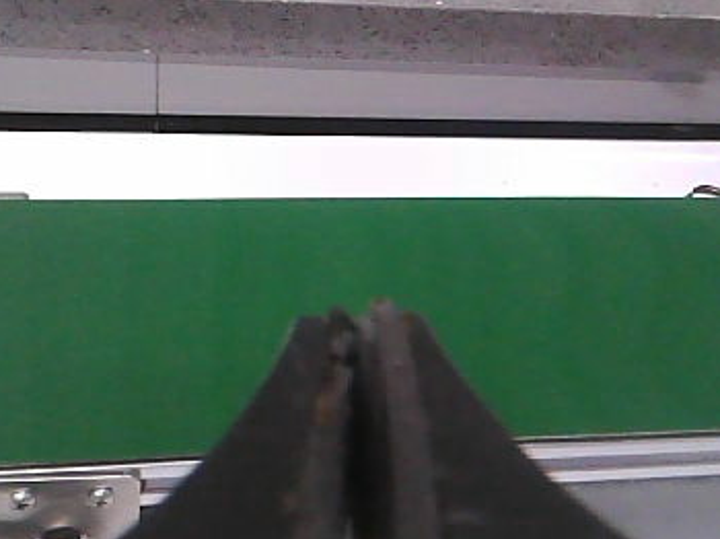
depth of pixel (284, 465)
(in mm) 85
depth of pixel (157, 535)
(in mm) 74
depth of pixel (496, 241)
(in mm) 457
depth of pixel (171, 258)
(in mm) 425
